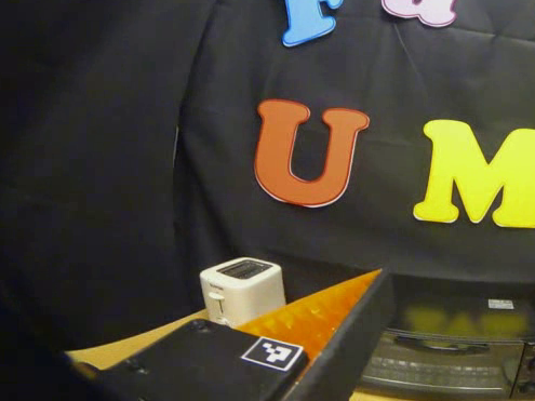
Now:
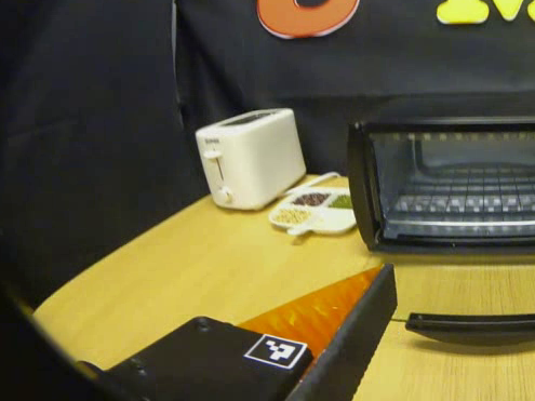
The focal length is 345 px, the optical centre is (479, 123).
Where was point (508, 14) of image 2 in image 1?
[475, 218]
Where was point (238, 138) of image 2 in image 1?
[239, 291]
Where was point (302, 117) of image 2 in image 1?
[287, 273]
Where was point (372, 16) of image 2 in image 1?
[357, 201]
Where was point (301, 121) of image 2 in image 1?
[286, 278]
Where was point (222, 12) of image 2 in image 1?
[222, 154]
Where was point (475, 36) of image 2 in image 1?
[444, 231]
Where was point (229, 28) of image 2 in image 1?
[227, 173]
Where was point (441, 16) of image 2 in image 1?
[417, 214]
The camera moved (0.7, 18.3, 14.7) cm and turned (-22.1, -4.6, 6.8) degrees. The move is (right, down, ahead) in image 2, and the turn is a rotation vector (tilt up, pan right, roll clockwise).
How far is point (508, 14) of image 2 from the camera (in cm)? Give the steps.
In image 1: (475, 218)
Lens distortion: too large to triangulate
Depth ≈ 68.0 cm
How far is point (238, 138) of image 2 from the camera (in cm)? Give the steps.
In image 1: (239, 291)
Lens distortion: too large to triangulate
Depth ≈ 43.9 cm
